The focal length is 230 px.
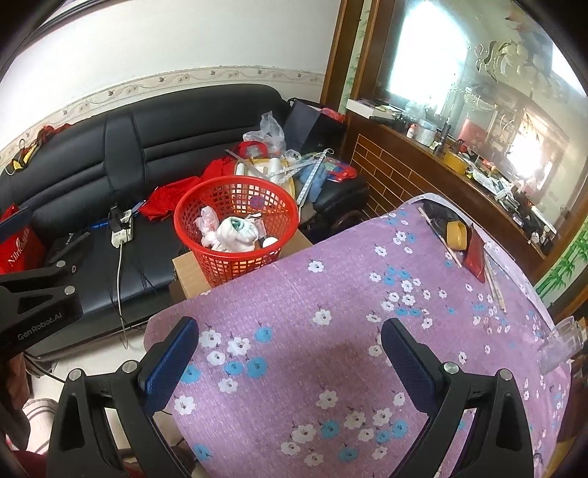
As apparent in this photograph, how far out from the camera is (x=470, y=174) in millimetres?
650

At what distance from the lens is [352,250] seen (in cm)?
37.9

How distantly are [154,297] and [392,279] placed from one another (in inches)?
29.09

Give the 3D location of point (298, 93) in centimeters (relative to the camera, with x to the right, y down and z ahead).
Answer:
(5.7, -111.7, 128.4)

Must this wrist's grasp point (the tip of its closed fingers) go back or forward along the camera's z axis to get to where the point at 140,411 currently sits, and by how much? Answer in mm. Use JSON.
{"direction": "back", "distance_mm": 87}

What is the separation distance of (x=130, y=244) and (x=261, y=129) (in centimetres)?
80.5

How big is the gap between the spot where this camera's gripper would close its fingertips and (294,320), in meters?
0.16

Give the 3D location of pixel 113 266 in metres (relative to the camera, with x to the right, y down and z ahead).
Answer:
(-0.650, 0.047, 0.640)

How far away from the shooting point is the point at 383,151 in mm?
942

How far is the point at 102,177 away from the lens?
73.7 centimetres

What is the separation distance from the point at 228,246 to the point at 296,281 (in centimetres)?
12.3

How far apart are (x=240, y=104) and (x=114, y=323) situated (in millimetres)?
1174

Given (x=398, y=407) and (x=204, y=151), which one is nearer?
(x=398, y=407)

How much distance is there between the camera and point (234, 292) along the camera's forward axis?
11.57 inches

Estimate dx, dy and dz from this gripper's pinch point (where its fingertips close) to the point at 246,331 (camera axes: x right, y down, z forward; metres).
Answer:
(-0.055, 0.058, 0.130)

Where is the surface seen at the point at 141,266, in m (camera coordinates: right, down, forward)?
(-0.525, 0.044, 0.674)

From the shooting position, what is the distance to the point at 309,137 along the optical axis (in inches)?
41.36

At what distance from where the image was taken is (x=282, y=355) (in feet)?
0.82

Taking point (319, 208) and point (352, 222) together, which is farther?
point (352, 222)

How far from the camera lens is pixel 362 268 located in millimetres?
359

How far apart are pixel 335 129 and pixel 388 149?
0.33m

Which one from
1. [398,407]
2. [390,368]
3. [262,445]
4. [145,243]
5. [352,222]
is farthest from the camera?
[352,222]

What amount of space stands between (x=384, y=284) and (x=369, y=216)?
89.0 centimetres

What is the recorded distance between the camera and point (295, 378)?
23.2cm

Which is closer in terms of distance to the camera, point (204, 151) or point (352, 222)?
point (204, 151)

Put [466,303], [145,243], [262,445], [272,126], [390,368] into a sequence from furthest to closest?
[272,126]
[145,243]
[466,303]
[390,368]
[262,445]

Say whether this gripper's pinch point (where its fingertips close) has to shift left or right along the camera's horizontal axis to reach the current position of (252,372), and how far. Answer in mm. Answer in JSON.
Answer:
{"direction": "left", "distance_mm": 43}
